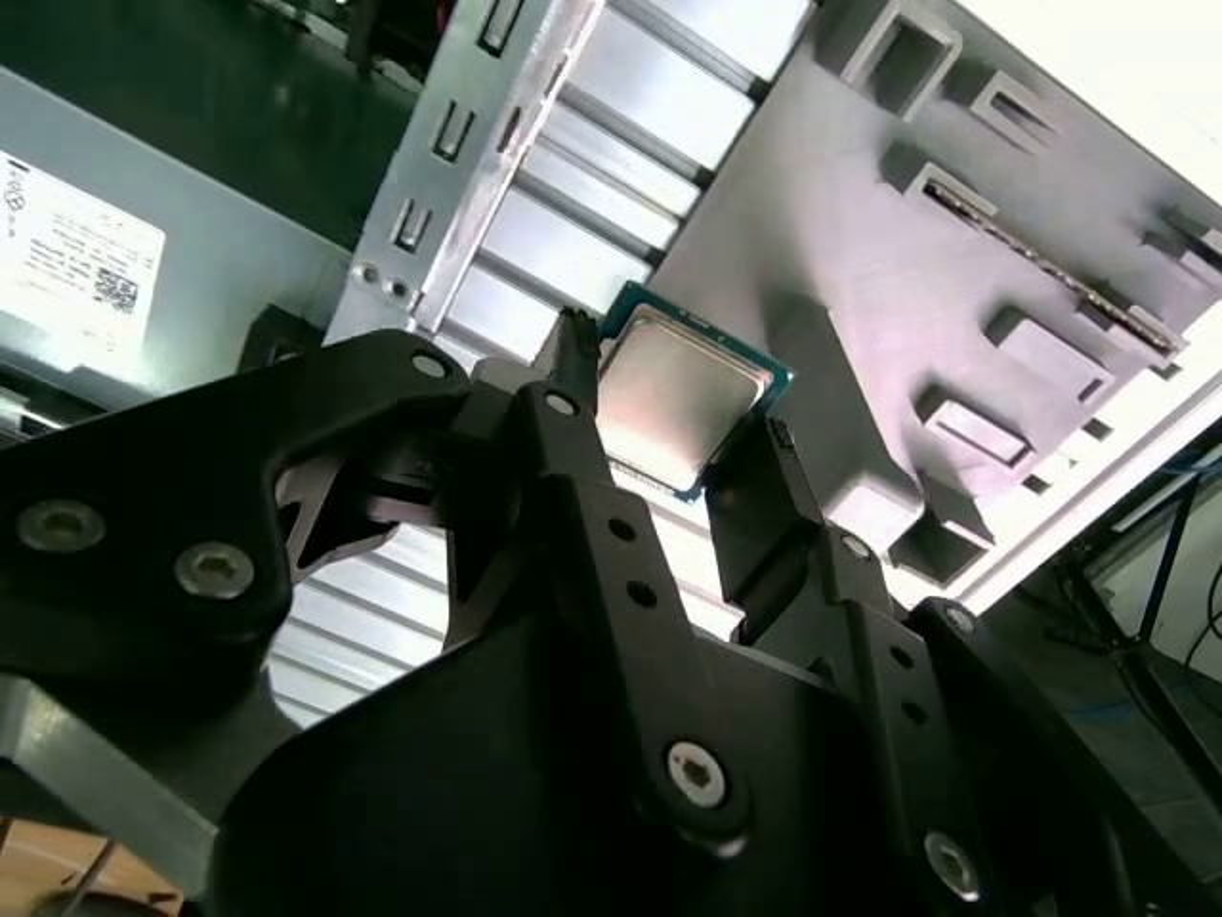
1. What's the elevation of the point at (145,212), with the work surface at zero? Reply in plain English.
Measured up from the work surface, the point at (145,212) is at 0.159 m.
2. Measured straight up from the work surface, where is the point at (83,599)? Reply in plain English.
Measured up from the work surface, the point at (83,599) is at 0.290 m.
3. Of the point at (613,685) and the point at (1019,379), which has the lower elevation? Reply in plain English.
The one that's lower is the point at (1019,379).
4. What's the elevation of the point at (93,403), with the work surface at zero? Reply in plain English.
Measured up from the work surface, the point at (93,403) is at 0.160 m.
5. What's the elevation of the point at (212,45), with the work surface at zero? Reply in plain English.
The point at (212,45) is 0.028 m above the work surface.
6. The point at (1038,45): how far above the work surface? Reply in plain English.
The point at (1038,45) is 0.000 m above the work surface.
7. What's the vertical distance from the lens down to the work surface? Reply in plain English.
The camera is 0.329 m above the work surface.
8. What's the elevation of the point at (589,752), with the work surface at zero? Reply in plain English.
The point at (589,752) is 0.287 m above the work surface.
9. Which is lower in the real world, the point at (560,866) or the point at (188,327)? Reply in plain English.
Of the point at (560,866) and the point at (188,327), the point at (188,327) is lower.
